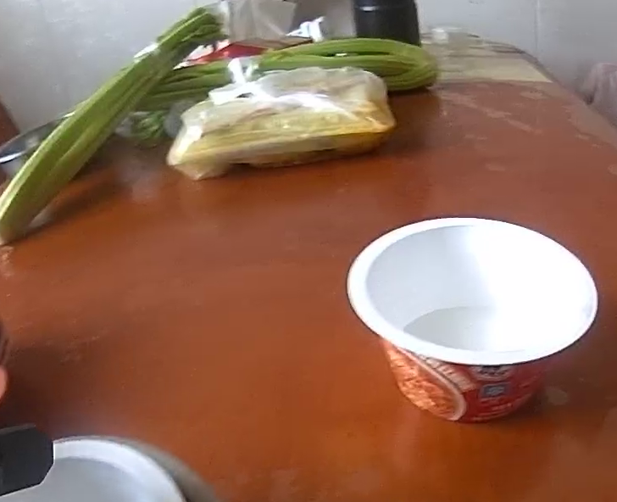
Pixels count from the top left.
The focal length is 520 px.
Operator: Measure the straight-line distance from the point at (207, 149) to the point at (92, 419). Use cm. Leave out the unit.
Robot: 28.8
Operator: how far away is the point at (551, 471) from the point at (492, 97)
Use cm. Leave out the unit.
Robot: 55.7
Operator: Need depth of the point at (207, 149) from the camera. Use cm. Leave out the unit.
Robot: 47.3
Operator: How far back from the lens is the point at (492, 97)? Use cm. Leave out the unit.
Robot: 63.8
Operator: Does the point at (229, 181) or the point at (92, 419) sit farther from the camera?
Robot: point at (229, 181)
Operator: Which one is less deep in the scene, the point at (551, 471) or the point at (297, 305)?
Robot: point at (551, 471)
Operator: Depth of the point at (325, 311) from the viewer? Use cm. Leave out the unit.
Robot: 29.7
Operator: How far off is the point at (297, 305) from the point at (229, 181)? Use cm. Leave out the unit.
Robot: 22.2
